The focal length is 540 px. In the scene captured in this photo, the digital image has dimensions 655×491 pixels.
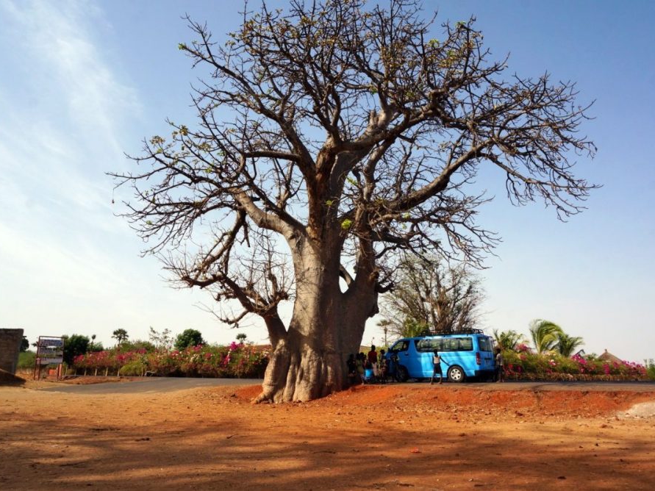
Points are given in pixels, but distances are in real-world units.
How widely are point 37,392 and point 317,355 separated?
36.0ft

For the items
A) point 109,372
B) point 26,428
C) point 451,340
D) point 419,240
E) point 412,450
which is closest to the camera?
point 412,450

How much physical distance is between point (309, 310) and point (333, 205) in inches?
122

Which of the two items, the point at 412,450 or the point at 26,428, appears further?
the point at 26,428

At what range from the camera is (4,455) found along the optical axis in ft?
24.4

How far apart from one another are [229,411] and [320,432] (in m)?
4.35

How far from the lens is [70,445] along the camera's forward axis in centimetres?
826

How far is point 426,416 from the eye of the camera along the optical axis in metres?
11.8

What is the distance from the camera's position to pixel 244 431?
397 inches

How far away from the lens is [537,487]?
18.5ft

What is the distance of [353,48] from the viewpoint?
44.8 ft

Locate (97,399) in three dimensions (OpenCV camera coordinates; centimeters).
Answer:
(-709, 475, 1678)

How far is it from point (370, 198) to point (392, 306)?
864 inches

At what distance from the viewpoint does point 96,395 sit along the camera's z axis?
18.2m

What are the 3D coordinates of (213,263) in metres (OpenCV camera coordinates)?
(-3.41, 0.54, 16.23)

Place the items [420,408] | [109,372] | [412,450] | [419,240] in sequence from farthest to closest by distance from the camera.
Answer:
1. [109,372]
2. [419,240]
3. [420,408]
4. [412,450]

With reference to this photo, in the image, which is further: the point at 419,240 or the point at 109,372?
the point at 109,372

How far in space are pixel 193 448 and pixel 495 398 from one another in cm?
744

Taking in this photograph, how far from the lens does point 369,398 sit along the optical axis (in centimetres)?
1442

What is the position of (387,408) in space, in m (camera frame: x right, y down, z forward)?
(1.46, 3.98, 13.22)

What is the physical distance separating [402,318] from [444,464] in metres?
29.9

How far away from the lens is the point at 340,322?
52.8 ft

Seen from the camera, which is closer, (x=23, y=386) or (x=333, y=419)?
(x=333, y=419)
